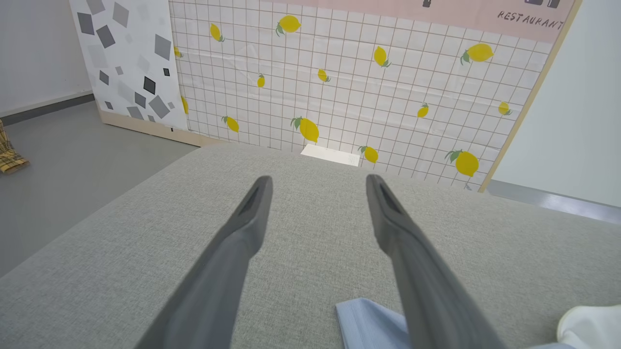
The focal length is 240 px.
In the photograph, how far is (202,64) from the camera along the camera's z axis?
0.911m

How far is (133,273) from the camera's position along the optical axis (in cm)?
20.5

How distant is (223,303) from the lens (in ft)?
0.207

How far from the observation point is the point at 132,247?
0.229 meters

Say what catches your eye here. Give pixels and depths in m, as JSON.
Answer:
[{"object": "lemon-print wall", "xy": [340, 87], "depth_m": 0.823}]

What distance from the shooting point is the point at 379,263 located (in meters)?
0.233

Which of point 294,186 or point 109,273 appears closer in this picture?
point 109,273

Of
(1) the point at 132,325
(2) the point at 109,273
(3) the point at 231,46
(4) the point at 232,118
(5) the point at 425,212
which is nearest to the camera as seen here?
(1) the point at 132,325

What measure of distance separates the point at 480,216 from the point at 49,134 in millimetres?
1747

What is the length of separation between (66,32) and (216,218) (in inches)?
69.93

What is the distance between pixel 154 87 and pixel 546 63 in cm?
140.6

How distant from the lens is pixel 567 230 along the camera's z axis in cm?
31.3

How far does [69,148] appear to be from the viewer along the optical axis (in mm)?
1023

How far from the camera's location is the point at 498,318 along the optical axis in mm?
194

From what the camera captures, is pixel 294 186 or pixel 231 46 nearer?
pixel 294 186

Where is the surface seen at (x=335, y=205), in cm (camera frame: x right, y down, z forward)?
(3.4, 5.2, 30.6)

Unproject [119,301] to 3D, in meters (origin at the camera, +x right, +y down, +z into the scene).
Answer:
(-0.153, 0.111, 0.182)

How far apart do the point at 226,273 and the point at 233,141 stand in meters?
1.036
